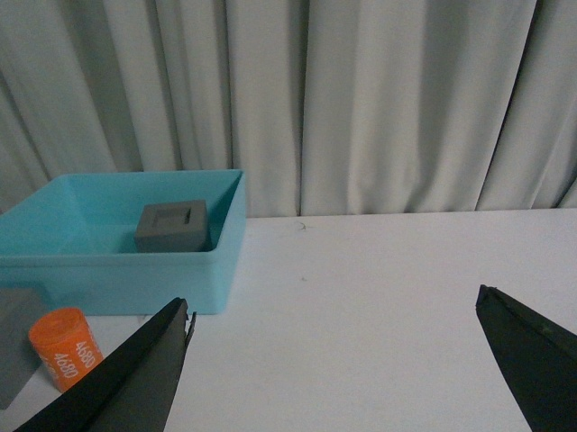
Q1. At what distance from the camera does the cylinder appear, in cm? Format: JSON
A1. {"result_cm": 33.8}

